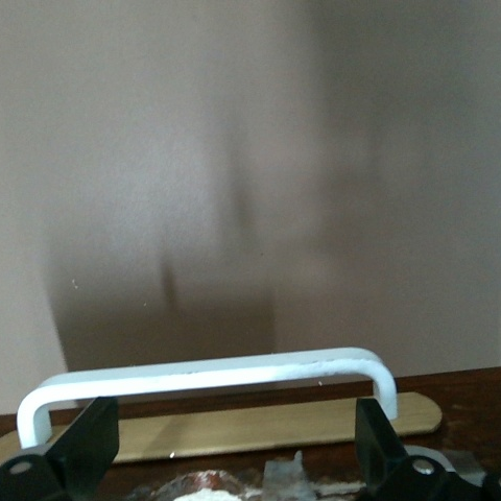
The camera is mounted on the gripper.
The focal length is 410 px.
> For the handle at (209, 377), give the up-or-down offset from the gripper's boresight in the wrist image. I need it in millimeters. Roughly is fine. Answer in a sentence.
Move 9 mm up.
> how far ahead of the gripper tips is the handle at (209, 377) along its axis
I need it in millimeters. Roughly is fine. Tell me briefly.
Looks like 10 mm.
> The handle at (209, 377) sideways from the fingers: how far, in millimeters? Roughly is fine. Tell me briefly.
Something like 13 mm to the left.
